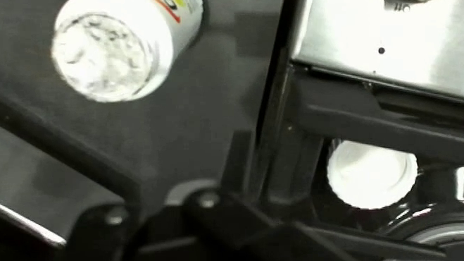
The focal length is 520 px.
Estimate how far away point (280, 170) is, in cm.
25.9
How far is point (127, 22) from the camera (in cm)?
21.7
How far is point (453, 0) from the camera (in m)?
0.244
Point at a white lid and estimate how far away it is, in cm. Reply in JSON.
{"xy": [372, 171], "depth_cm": 29.2}
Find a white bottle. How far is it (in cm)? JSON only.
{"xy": [127, 23], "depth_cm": 21.7}
